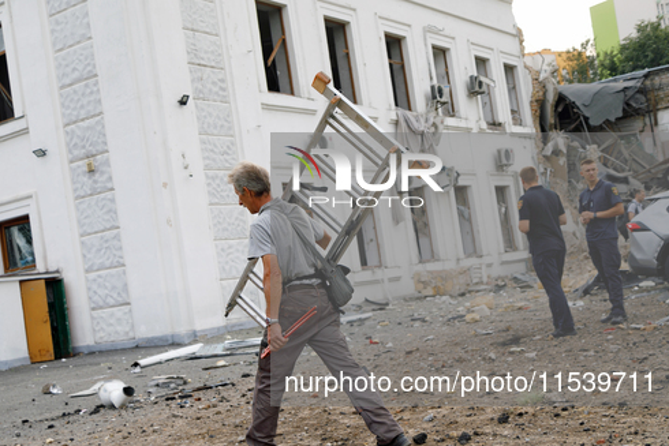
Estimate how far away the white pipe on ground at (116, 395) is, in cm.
632.4
